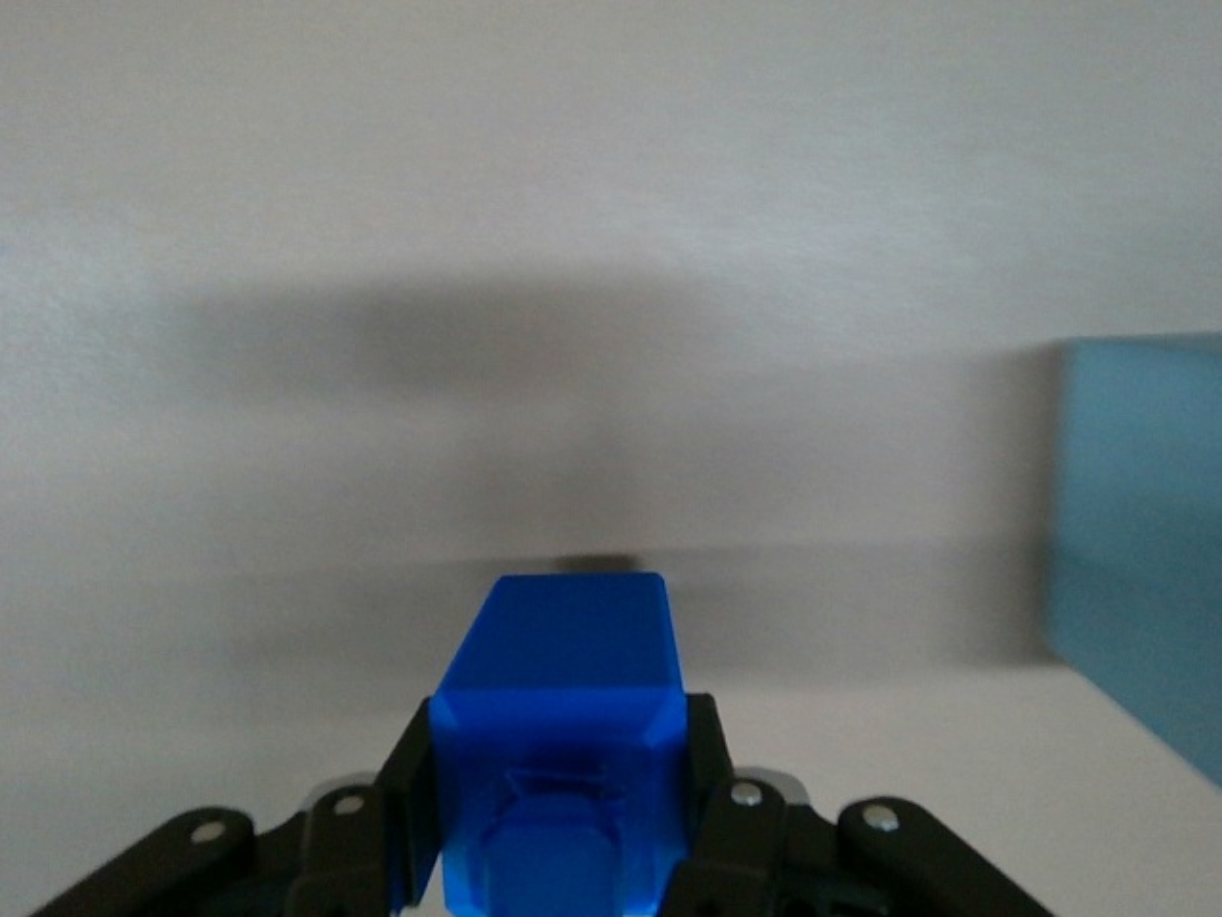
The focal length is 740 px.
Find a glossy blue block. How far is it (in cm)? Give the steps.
Pixel: (558, 711)
Edges: (436, 749), (685, 743)
Size in the image = √((685 - 436)² + (749 - 743)²) = 249 px
Real size ≈ 4.2 cm
Distance = focal length · real size / size in the image = 740 · 4.2 / 249 = 12.5 cm
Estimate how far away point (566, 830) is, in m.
0.112
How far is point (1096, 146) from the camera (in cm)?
19.0
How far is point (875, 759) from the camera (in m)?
0.225
